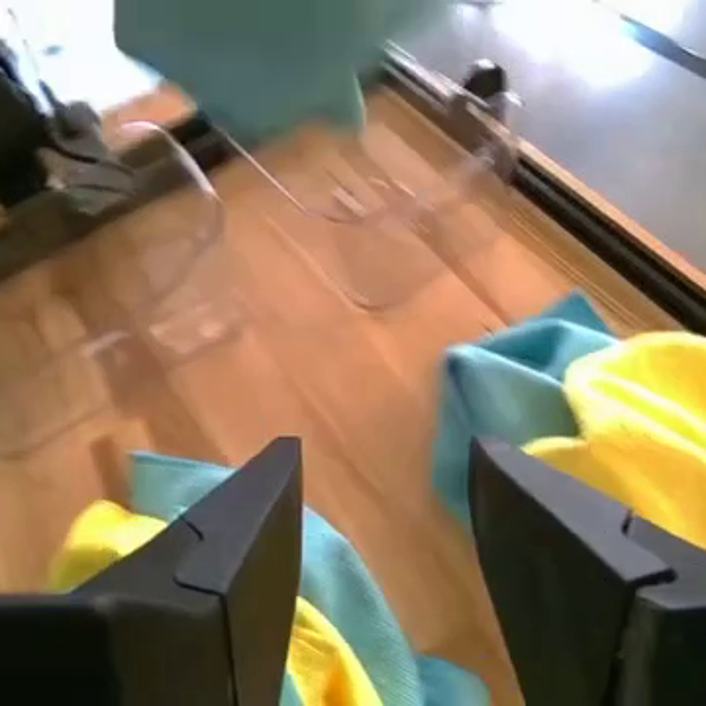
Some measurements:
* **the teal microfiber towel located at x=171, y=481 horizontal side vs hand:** Left
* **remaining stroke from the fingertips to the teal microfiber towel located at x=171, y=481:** 10.3 in
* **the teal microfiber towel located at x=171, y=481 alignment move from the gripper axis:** Left: 4.6 in, then down: 6.6 in
